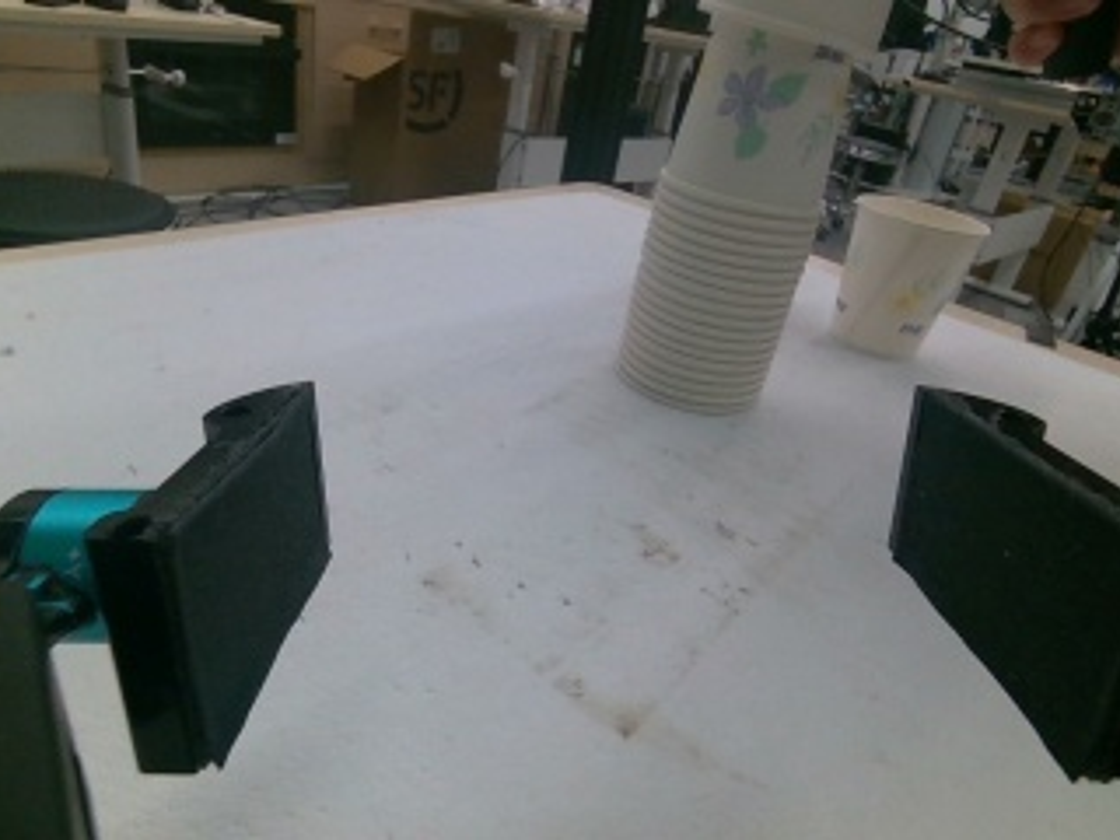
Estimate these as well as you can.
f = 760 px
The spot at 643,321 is 3.4 cm above the table.
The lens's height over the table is 15.2 cm.
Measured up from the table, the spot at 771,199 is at 10.0 cm.
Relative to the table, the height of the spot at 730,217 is 9.0 cm.
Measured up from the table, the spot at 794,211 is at 9.6 cm.
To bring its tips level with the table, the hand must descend 9.4 cm.
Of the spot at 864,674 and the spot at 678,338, the spot at 678,338 is higher.
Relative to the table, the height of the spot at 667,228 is 7.7 cm.
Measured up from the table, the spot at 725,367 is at 2.6 cm.
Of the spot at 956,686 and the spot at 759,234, the spot at 956,686 is lower.
